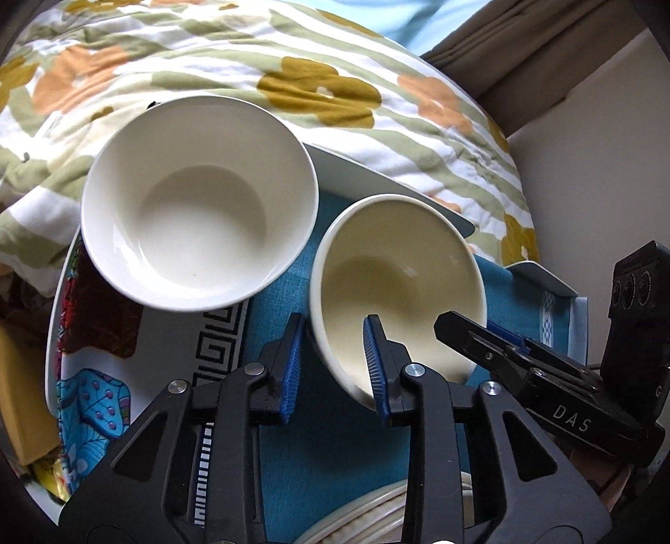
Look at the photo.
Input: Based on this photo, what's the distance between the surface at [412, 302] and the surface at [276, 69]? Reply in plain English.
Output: From the surface at [412, 302] to the surface at [276, 69] it is 53.1 cm.
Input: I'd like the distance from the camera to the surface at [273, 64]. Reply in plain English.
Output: The depth of the surface at [273, 64] is 42.6 cm.
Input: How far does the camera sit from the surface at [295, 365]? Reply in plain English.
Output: The surface at [295, 365] lies at roughly 8.8 cm from the camera.
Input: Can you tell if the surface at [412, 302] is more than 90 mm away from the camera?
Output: Yep
